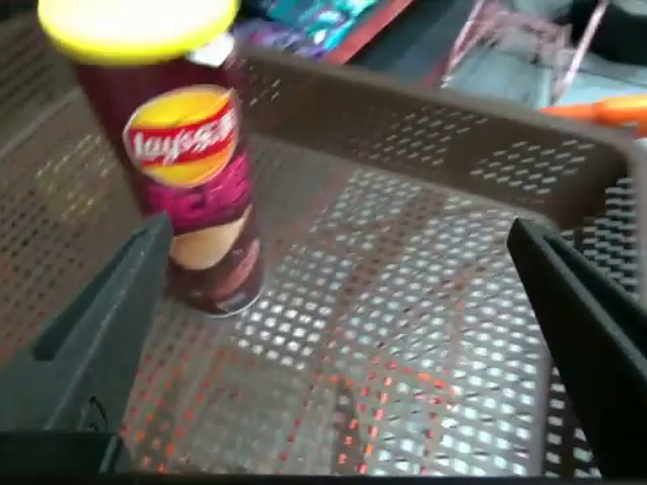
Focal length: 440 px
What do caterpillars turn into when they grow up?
Caterpillars turn into butterflies or moths.
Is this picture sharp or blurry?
It is rather blurry, especially in the background and on the basket.
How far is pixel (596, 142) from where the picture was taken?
Somewhere near 317 millimeters.
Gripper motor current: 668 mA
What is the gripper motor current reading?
668 mA
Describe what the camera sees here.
A dark red Lay's canister with a yellow lid stands in a brownish-grey plastic basket full of small holes. Two dark gripper fingers reach in from the left and right edges. Beyond the basket are some blurry colourful items, including something orange on the right.
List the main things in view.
Lay's canister, perforated basket, two gripper fingers, orange object
